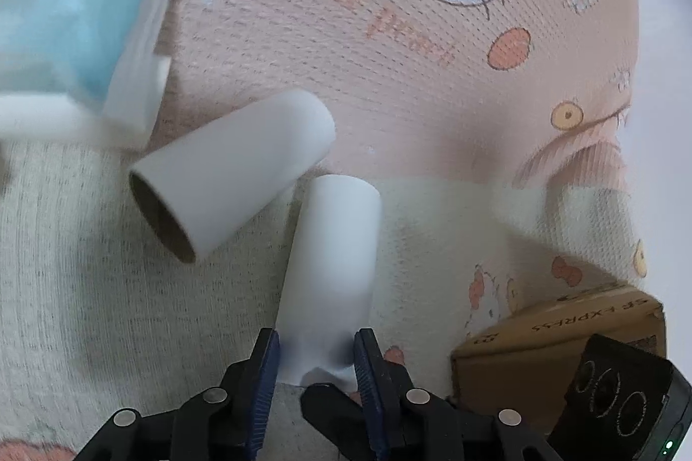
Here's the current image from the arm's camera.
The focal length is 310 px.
Tell me: the cardboard box at <521, 365> or the white paper tube at <325, 302>, which is nearer the camera?
The white paper tube
7 centimetres wide hole, the white paper tube at <325, 302> pass or not
Yes
